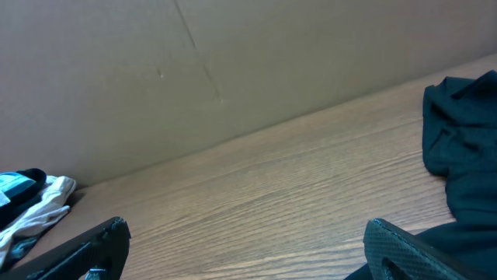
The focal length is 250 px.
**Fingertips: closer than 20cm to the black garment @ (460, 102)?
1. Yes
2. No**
2

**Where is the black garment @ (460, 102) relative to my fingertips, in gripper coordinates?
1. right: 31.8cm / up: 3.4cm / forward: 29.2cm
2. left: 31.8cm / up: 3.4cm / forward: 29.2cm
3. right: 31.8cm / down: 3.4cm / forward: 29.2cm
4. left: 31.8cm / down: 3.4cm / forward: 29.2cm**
3

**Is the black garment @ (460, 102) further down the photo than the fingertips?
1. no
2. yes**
1

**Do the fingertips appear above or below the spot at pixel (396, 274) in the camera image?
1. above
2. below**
1

